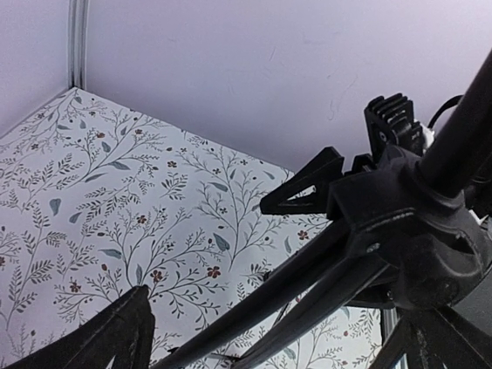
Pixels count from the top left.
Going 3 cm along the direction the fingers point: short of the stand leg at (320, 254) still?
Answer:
no
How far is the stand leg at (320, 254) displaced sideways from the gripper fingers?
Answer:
right 1.5 cm
